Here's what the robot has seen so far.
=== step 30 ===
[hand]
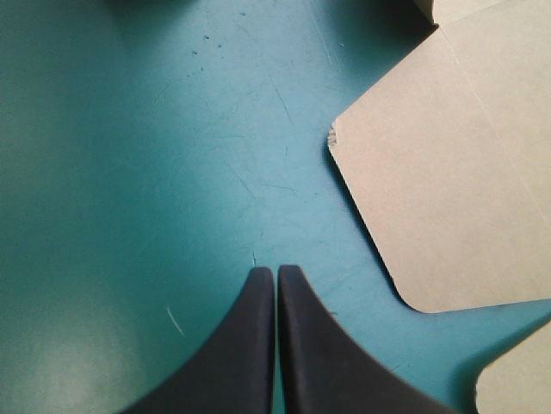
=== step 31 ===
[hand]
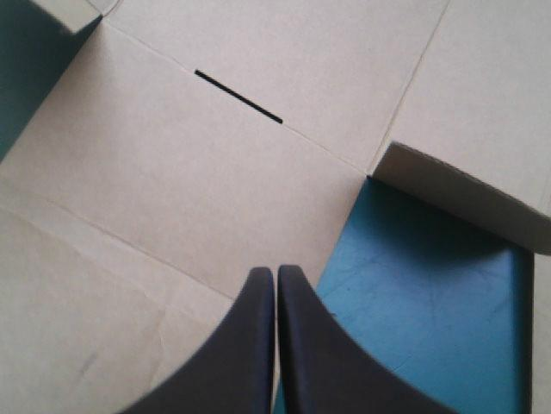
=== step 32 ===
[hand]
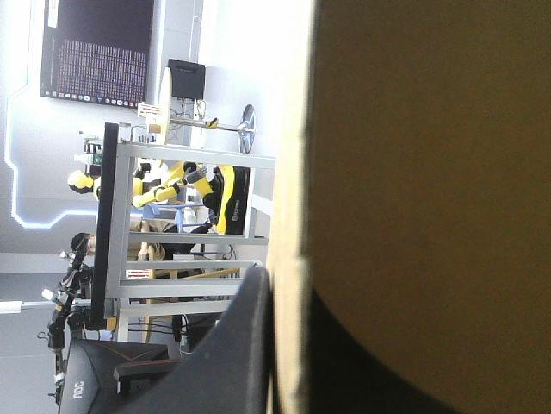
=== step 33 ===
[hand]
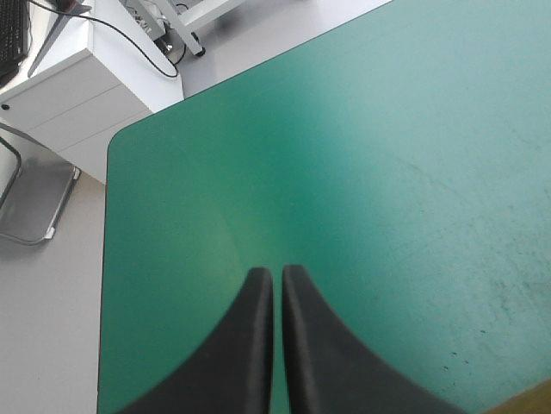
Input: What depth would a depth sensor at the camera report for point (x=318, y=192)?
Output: Its depth is about 47.3 centimetres.
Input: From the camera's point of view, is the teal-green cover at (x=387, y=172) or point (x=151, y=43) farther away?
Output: Point (x=151, y=43) is farther.
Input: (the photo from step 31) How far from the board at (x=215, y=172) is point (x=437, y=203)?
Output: Close to 13.5 centimetres.
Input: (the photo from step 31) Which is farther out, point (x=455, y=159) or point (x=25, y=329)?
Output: The more distant is point (x=455, y=159).
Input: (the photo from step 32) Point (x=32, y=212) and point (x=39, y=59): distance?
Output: Close to 140.4 centimetres.
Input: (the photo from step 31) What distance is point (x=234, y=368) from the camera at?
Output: About 7.0 centimetres.
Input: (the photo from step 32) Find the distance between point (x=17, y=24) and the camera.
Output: Roughly 379.3 centimetres from the viewpoint.
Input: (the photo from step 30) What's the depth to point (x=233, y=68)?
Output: Roughly 27.9 centimetres from the viewpoint.
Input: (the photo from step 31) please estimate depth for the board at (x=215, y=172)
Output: The depth is 26.0 centimetres.
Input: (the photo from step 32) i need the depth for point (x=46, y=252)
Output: Estimated at 408.5 centimetres.
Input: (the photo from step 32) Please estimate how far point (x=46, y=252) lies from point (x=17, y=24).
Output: About 207.7 centimetres apart.
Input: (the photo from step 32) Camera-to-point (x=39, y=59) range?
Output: 387.2 centimetres or so.
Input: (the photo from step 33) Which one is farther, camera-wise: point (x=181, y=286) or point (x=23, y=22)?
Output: Point (x=23, y=22) is deeper.
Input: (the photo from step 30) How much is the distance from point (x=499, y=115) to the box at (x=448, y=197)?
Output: They're about 6.9 centimetres apart.
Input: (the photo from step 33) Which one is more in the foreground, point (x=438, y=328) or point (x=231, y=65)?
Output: Going with point (x=438, y=328).
